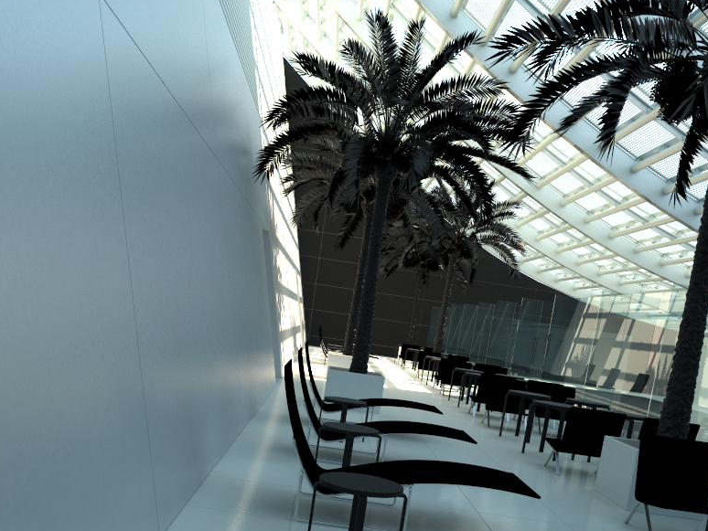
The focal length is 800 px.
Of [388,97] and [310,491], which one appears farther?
[388,97]

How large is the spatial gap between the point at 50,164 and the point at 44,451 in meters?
1.32

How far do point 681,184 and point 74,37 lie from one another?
848 centimetres

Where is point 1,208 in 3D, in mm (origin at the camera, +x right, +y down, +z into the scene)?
(-1317, -207, 3056)

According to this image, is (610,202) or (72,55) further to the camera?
(610,202)

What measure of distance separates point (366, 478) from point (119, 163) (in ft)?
8.25

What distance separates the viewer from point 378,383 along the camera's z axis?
1370cm

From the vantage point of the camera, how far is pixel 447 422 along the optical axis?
45.4ft

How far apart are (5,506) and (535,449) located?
1026 cm

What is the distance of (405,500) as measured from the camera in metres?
5.01

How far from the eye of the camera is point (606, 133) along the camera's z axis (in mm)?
7655

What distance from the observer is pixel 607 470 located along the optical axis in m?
8.74

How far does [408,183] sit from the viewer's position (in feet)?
41.6

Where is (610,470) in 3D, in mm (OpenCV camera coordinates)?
(2859, 2248, 8658)

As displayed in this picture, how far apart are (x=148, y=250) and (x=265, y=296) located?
10017mm

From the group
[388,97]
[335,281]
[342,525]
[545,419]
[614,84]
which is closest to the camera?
[342,525]

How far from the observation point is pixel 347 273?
3906cm

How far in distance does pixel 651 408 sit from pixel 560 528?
15.8 feet

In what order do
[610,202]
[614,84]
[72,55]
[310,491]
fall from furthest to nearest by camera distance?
[610,202], [614,84], [310,491], [72,55]

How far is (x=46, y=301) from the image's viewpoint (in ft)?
11.1

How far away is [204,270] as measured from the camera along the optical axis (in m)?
7.97

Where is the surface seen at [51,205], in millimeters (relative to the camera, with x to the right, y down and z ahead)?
(-1341, -262, 3639)

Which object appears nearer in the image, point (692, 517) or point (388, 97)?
point (692, 517)
